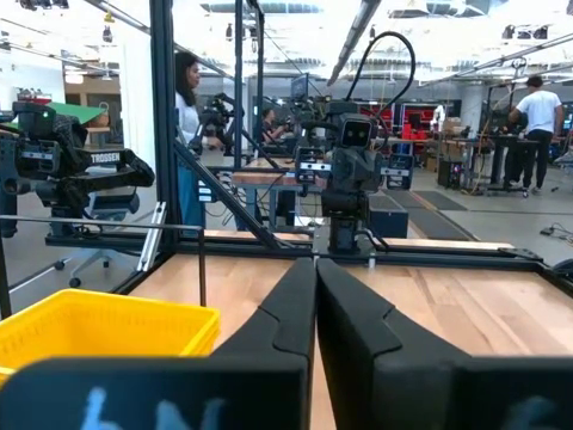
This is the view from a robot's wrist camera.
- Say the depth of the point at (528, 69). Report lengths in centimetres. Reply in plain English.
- Seen from the camera, the point at (528, 69) lies at a depth of 519.7 cm.
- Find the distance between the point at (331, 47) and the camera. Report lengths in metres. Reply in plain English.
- The point at (331, 47) appears at a camera distance of 5.023 m.
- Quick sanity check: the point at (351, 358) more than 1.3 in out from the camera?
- yes
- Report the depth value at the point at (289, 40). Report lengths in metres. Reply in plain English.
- The camera sees the point at (289, 40) at a depth of 4.946 m.
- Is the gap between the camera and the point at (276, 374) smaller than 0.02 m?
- no
